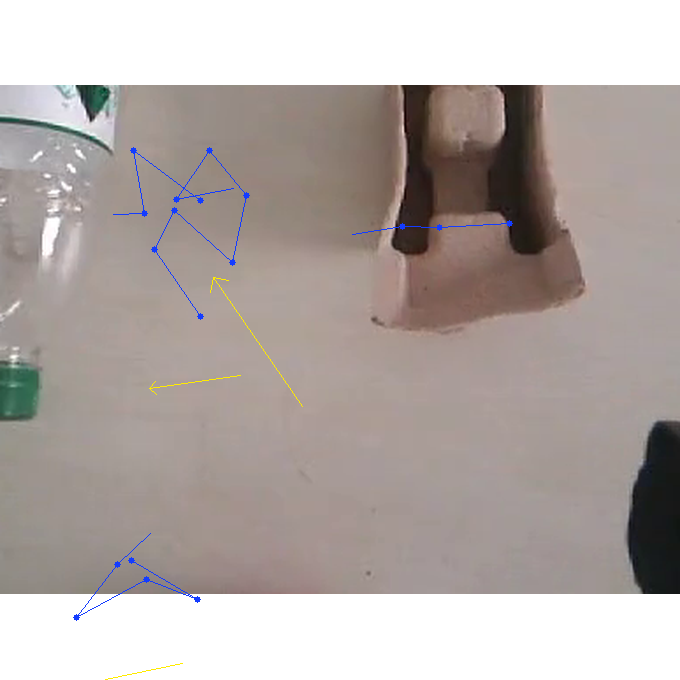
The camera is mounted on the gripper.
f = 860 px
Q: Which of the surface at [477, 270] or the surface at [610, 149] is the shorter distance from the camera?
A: The surface at [477, 270]
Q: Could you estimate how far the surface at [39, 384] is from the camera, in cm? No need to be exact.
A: Around 31 cm
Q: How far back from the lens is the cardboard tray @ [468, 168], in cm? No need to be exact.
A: Around 31 cm
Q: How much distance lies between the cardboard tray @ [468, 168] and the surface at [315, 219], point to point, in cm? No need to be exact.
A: Around 7 cm
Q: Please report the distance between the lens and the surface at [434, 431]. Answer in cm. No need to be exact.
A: Around 34 cm
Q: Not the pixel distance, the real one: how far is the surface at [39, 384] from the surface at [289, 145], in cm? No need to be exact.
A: Around 13 cm
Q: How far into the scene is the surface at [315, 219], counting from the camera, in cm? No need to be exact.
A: Around 34 cm
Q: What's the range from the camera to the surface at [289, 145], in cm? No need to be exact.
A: Around 35 cm
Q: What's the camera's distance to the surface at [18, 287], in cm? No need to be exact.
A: Around 31 cm
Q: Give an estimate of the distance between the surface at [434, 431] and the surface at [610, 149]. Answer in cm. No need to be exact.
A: Around 13 cm
